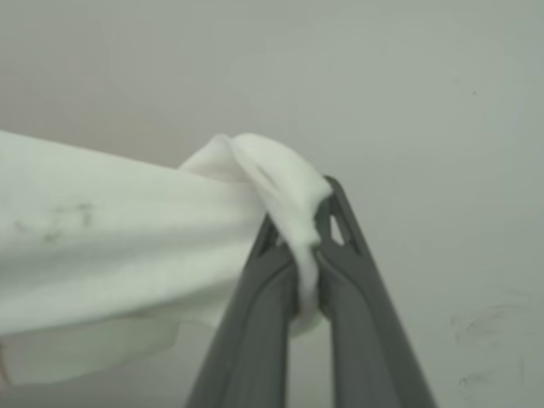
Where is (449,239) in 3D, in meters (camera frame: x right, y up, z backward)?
(0.191, -0.038, -0.455)

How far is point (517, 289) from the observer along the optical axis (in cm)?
48.3

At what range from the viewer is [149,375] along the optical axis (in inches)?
21.88

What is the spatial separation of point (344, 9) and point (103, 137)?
0.253 metres

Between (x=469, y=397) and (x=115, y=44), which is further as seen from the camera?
(x=469, y=397)

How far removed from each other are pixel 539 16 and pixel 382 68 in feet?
0.477

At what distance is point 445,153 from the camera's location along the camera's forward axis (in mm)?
411

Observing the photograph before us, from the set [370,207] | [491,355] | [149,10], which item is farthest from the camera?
[491,355]

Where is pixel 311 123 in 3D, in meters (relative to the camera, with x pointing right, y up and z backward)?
(0.038, 0.077, -0.403)

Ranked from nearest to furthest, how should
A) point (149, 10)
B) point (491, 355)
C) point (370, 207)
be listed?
point (149, 10), point (370, 207), point (491, 355)

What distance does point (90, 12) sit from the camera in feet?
1.206

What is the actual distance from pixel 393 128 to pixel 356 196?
78 millimetres

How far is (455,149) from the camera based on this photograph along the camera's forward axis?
0.408m

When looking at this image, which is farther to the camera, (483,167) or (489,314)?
(489,314)

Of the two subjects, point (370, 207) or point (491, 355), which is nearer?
point (370, 207)

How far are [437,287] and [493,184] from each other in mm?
134

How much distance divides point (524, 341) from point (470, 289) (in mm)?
116

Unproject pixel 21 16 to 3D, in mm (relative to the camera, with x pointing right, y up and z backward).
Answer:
(-217, 163, -371)

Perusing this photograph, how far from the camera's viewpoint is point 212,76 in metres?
0.388

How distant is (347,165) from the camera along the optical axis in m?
0.420

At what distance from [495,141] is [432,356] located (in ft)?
0.921

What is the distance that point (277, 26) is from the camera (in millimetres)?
366

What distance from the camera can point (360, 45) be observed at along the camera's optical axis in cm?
36.9
